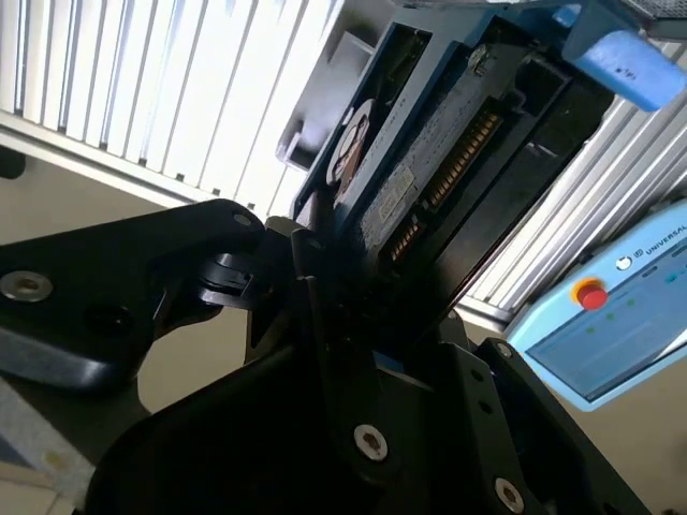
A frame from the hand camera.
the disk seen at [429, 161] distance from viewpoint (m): 0.103
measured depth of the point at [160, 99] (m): 0.410
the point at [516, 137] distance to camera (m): 0.086
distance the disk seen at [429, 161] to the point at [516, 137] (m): 0.022
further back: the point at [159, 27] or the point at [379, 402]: point at [159, 27]
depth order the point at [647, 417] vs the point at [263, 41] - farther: point at [647, 417]
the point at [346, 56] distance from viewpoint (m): 0.384
